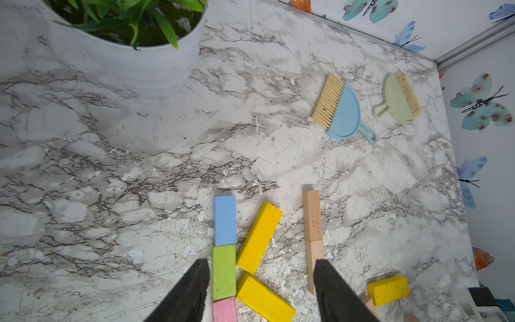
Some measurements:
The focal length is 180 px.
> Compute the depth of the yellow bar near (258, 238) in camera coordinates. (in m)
0.255m.
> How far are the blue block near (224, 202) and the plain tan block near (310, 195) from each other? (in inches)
Around 5.5in.
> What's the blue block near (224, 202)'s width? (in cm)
2.9cm wide.
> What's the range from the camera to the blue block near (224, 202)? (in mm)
It's about 245mm away.
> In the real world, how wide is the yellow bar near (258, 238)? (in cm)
Just about 3.2cm.
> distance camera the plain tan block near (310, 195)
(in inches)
About 11.7in.
